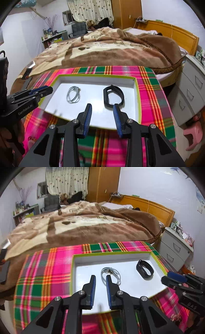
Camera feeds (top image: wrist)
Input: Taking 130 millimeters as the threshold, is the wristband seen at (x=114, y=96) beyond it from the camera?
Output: yes
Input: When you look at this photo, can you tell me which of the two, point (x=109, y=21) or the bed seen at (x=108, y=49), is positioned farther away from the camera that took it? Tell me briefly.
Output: The farther one is point (x=109, y=21).
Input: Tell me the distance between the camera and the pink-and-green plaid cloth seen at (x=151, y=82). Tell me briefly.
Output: Looks like 245 millimeters.
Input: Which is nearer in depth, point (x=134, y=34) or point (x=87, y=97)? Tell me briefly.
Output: The nearer one is point (x=87, y=97).
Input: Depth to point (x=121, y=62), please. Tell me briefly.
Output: 461 millimeters or so.
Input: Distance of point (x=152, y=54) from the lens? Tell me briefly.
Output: About 515 millimeters.
